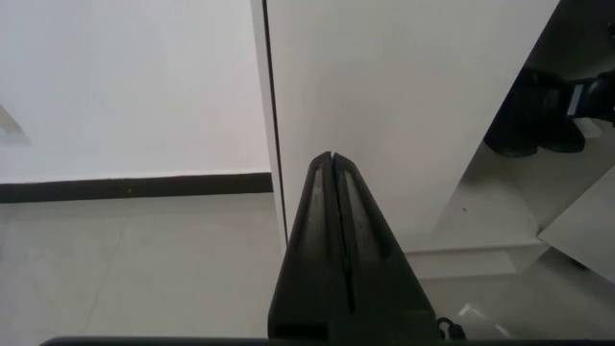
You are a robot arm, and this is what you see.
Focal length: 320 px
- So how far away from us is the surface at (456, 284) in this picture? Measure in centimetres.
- 58.6 cm
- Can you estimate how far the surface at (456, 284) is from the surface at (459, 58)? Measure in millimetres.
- 480 mm
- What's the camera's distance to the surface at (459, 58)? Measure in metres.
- 0.247 m
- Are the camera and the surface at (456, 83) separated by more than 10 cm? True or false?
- True
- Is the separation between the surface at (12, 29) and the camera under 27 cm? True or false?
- False
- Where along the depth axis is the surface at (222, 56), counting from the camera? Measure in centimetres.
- 47.1 cm
